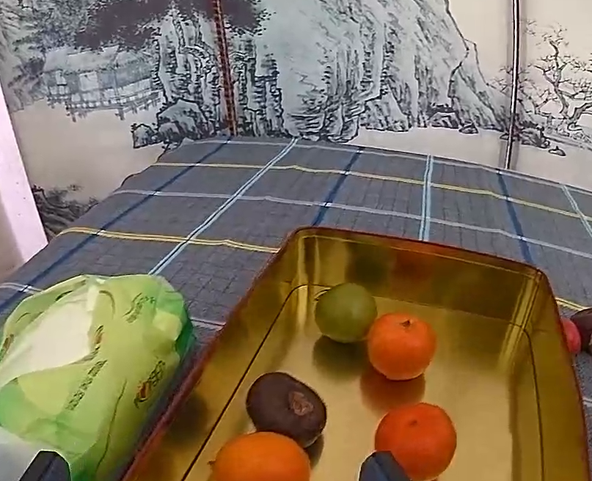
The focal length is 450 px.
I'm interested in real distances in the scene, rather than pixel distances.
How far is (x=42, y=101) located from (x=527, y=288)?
89.4 centimetres

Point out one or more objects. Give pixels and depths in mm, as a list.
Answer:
- green tissue pack (72,368): 176 mm
- gold-lined tin (568,427): 171 mm
- green fruit (344,313): 262 mm
- dark brown fruit (285,410): 194 mm

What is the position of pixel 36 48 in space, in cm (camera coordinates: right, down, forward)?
(-47.9, -41.0, 73.3)

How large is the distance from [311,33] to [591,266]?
540 millimetres

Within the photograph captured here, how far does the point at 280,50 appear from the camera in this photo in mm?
716

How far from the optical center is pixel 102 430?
159mm

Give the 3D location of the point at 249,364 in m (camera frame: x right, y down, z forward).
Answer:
(-0.026, 0.070, 0.251)

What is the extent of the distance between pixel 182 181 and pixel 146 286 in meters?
0.33

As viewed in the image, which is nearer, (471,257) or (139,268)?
(471,257)

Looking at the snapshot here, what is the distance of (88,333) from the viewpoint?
0.20m

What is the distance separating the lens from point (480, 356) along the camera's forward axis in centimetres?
26.6

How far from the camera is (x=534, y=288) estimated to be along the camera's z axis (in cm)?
27.0

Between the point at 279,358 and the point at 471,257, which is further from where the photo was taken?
the point at 471,257

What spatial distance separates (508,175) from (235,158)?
0.39m

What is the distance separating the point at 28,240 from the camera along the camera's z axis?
3.168 ft

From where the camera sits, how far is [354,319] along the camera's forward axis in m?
0.26

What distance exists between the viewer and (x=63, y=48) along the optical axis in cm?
73.3

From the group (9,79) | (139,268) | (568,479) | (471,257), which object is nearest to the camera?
(568,479)
